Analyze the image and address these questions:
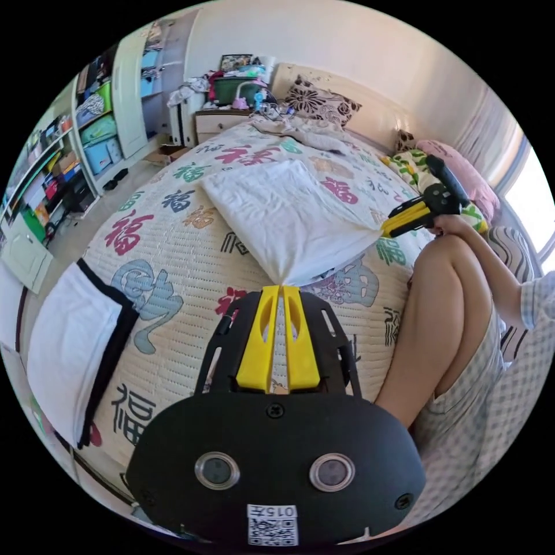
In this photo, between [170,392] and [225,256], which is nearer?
[170,392]

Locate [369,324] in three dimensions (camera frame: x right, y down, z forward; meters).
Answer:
(0.150, 0.069, 0.241)

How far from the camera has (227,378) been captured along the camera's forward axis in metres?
0.060

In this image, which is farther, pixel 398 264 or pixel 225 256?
pixel 398 264

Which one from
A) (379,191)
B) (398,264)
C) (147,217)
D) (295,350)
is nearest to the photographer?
(295,350)

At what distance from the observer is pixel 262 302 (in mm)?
104

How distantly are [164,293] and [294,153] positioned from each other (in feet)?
2.139

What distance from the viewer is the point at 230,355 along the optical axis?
70 mm

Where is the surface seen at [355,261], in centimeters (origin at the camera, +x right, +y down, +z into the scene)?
(14.7, -4.2, 28.9)

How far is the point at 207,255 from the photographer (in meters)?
0.242

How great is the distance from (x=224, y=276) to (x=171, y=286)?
8.5 cm

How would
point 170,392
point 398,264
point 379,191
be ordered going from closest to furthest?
point 170,392 < point 398,264 < point 379,191

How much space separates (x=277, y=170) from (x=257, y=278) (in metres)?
0.315

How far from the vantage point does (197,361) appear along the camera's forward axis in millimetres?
179

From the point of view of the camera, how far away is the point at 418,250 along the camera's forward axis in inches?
14.33

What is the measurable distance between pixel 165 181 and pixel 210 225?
26.9 centimetres

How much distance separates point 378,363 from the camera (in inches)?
8.59

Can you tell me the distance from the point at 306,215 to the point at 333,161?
503mm

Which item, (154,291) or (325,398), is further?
(154,291)

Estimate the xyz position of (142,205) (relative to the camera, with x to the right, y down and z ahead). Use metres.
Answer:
(-0.327, -0.185, 0.278)

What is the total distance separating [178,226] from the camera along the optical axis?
262 millimetres

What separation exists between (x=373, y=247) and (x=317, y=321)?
1.025 feet

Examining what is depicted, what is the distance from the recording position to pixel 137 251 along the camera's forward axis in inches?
8.99
